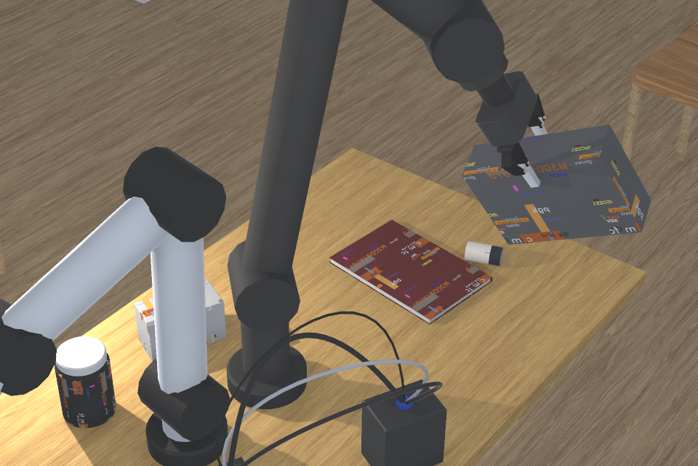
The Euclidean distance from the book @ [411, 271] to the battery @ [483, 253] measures 0.13 m.
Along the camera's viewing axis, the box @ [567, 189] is 1.74 m out.
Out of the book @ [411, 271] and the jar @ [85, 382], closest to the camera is the jar.
